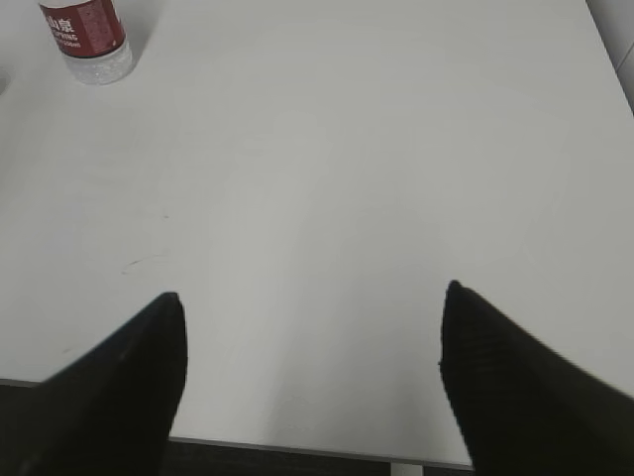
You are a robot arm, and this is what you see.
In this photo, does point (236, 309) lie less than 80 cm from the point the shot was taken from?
Yes
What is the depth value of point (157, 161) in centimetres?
42.0 cm
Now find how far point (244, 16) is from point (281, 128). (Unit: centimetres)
18.7 cm
